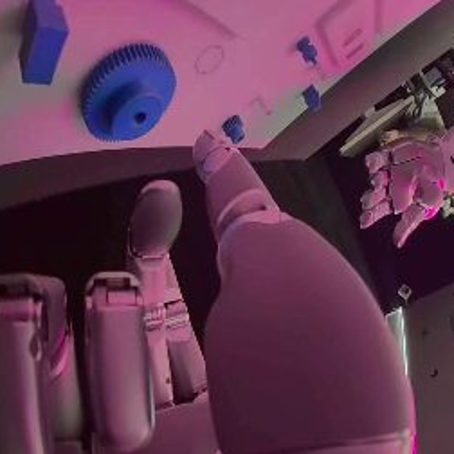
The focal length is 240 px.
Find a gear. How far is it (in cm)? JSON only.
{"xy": [128, 92], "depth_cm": 11.7}
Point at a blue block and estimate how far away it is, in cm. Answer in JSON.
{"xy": [44, 33], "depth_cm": 5.6}
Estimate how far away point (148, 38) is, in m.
0.11
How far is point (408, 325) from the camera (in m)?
2.15
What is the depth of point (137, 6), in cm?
9.0
